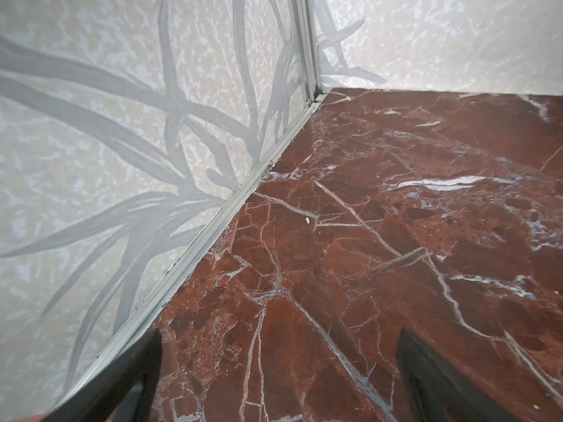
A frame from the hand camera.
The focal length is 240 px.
Q1. Kindly provide the distance between the spot at pixel [14, 404] and the spot at pixel [541, 222]. (in centimetres) Roughly is fine. Number only.
A1. 56

Q2. Kindly provide the distance between the spot at pixel [61, 286] and the spot at pixel [554, 123]. (in centimetres) Roughly is fine. Number only.
A2. 59

Q3. Kindly provide the distance between the spot at pixel [171, 29] and the spot at pixel [420, 73]. (in centimetres) Roughly is fine. Number only.
A3. 39

Q4. how far away is the spot at pixel [420, 73] from the camera in this shot
(in centimetres) Roughly is fine. Number only.
A4. 41

Q5. What's the depth to the spot at pixel [61, 286], in centimetres? Roughly is fine. Number only.
A5. 26

Q6. farther from camera: the spot at pixel [541, 222] than the spot at pixel [357, 387]? Yes or no?
A6. Yes

Q7. Depth to the spot at pixel [171, 29], please. (in centimetres) Roughly is fine. Number only.
A7. 28

